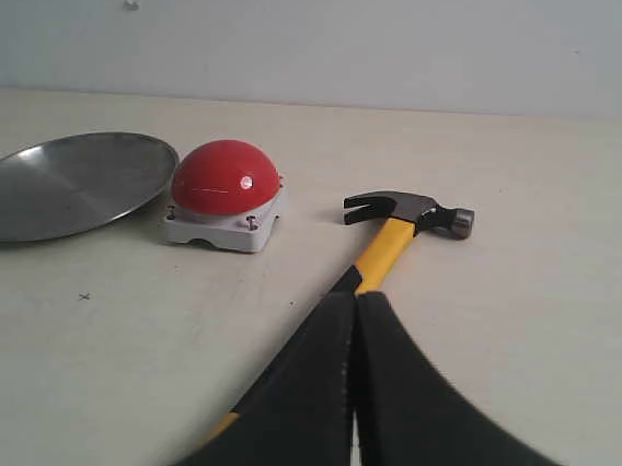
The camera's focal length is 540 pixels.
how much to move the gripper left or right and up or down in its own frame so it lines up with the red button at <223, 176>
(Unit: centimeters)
9.8 cm left, 7.2 cm down
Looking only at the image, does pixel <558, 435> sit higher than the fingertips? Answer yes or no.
no
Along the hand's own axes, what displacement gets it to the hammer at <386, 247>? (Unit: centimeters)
2.9 cm right, 11.0 cm down, 25.6 cm forward
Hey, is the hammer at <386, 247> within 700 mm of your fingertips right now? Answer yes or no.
yes
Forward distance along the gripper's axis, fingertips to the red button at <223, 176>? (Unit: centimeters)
around 30.7 cm
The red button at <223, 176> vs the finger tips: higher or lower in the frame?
higher
